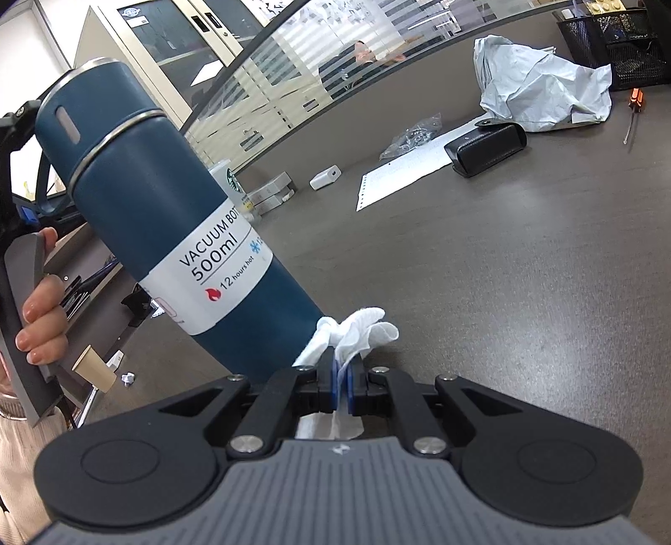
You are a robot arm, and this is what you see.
Camera-to-white charger at pixel (325,178) range? I need it in cm.
About 55.3 centimetres
What's the range from the camera to the spot at pixel (502,62)? I need it in cm.
About 24.7 centimetres
At what distance from the camera does the crumpled grey bag at pixel (541,88) appear? I need it in cm.
About 21.7 centimetres
Please report the distance between the lens and the dark blue vacuum bottle at pixel (168,201). I need it in cm.
About 11.2 centimetres
which of the printed sheet at pixel (403,176) and the brown desk at pixel (503,273) does the camera see from farther away
The printed sheet
How far off is the crumpled grey bag at pixel (541,88) from the white cloth at pixel (361,331)? I need it in cm.
About 29.9 centimetres
Is the white cloth at pixel (361,331) more than 27 centimetres from where the picture was taken?
No
